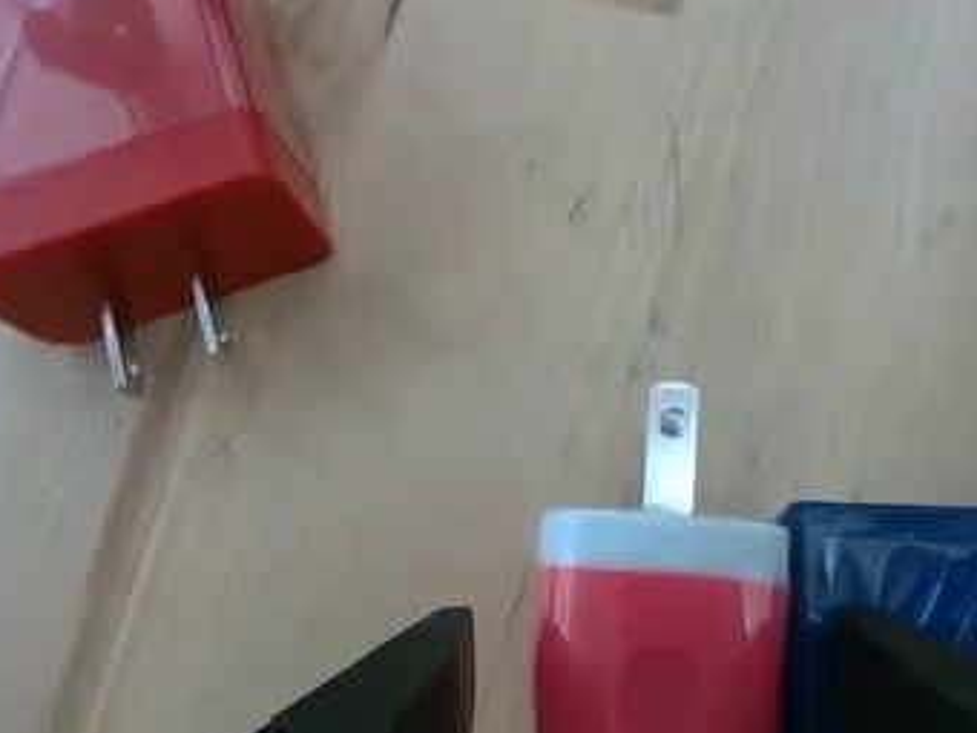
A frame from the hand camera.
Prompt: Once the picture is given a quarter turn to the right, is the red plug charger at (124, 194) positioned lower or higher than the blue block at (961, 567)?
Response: higher

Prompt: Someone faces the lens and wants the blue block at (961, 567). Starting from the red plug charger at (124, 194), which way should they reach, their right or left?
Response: left

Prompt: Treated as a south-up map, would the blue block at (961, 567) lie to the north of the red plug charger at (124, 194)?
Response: yes

